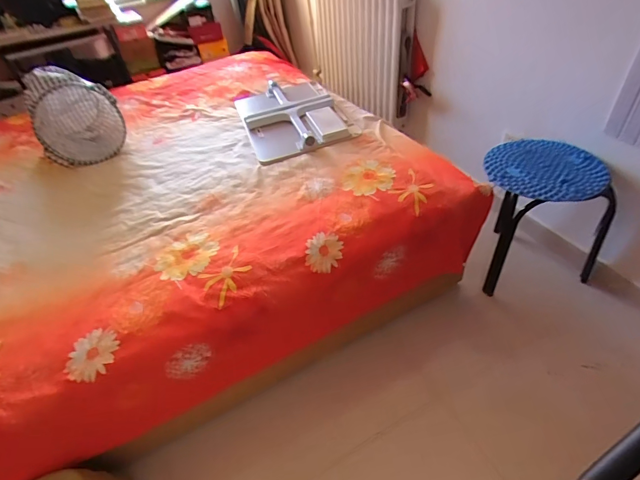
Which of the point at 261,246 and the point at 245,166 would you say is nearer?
the point at 261,246

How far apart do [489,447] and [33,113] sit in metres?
1.929

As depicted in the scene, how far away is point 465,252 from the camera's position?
1349 mm

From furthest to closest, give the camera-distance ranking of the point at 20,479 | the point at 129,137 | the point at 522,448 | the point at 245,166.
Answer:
the point at 129,137 → the point at 245,166 → the point at 522,448 → the point at 20,479

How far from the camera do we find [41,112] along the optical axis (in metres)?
1.447

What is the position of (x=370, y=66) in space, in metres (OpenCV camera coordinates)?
(0.270, -0.922, 2.036)

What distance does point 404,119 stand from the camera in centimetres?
205.0

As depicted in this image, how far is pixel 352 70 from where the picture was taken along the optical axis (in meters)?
2.286

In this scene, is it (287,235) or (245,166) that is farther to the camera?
(245,166)

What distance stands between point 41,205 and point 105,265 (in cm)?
45.3

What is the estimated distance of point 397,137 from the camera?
149.3cm

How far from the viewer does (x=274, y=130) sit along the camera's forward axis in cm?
153.6

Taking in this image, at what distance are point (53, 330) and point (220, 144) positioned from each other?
2.922ft

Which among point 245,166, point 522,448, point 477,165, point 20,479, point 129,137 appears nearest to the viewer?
point 20,479

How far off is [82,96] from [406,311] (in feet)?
5.412

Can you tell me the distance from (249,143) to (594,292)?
1389 millimetres

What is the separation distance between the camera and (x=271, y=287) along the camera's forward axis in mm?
968

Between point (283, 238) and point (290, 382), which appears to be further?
point (290, 382)

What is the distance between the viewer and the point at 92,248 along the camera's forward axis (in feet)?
3.779

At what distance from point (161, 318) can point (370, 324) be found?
775 millimetres

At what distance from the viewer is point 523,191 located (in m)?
1.187

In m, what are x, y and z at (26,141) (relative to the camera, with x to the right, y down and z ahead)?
(-1.310, -0.440, 1.713)

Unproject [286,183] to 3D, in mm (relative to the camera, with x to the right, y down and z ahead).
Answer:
(-110, -188, 1277)
